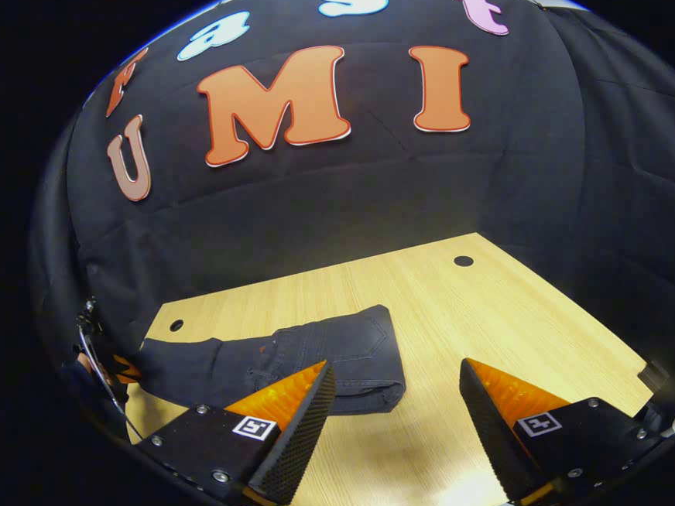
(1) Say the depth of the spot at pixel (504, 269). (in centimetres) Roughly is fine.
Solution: 55 cm
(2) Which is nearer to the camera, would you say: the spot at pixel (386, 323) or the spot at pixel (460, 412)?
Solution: the spot at pixel (460, 412)
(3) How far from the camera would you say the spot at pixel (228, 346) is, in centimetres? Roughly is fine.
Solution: 50 cm
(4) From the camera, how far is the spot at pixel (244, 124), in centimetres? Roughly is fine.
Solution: 50 cm
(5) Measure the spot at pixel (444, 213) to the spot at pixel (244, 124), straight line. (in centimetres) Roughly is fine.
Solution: 64 cm
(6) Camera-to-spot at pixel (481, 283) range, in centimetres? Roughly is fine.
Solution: 53 cm
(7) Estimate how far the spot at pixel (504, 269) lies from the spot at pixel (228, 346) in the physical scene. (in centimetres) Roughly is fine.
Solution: 73 cm
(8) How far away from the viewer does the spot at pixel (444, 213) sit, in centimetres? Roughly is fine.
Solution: 70 cm
